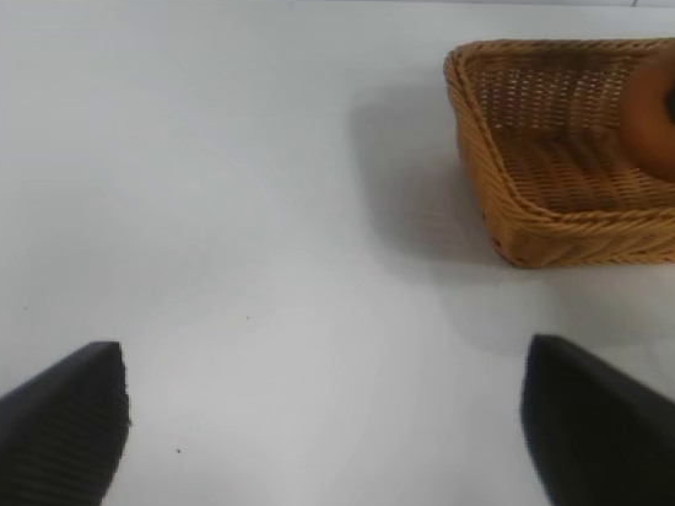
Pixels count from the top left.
What is the depth value of the surface at (258,448)? Report lengths in mm.
about 366 mm
depth check: the surface at (625,301) vs the surface at (42,59), which is farther
the surface at (42,59)
If you measured straight from the surface at (61,235) to the surface at (625,301) with a ruler, what would you get? Report lengths in mm.
about 405 mm
Between the surface at (492,329) and the surface at (22,490), which is further from where the shot was taken?
the surface at (492,329)
